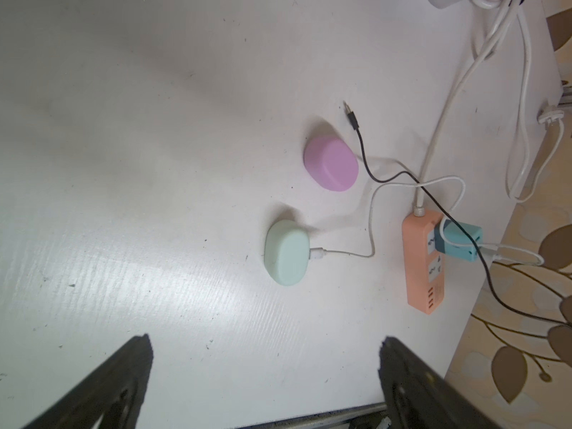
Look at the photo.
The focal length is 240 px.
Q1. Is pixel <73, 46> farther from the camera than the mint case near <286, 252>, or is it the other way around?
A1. The mint case near <286, 252>.

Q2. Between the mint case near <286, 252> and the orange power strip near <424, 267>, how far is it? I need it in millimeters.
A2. Around 239 mm.

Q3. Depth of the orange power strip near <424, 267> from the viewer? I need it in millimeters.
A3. Around 362 mm.

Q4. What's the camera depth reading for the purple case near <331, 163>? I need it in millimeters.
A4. Around 225 mm.

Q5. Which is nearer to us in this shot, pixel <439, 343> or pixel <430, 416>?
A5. Pixel <430, 416>.

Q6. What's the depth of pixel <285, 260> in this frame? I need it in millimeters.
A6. Around 230 mm.

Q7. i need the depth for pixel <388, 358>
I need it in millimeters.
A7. Around 92 mm.

